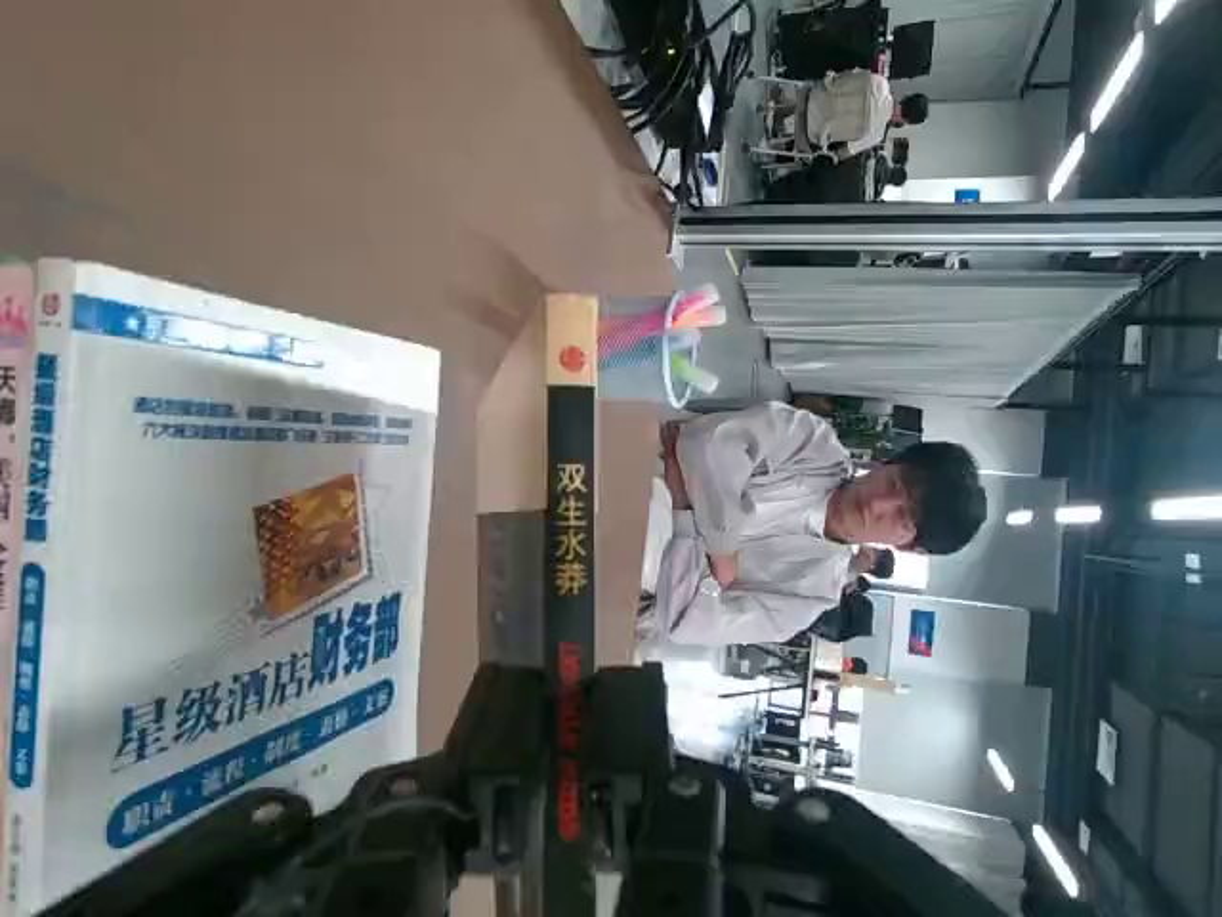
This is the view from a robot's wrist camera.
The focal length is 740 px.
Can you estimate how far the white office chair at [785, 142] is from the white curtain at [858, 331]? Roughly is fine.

141 cm.

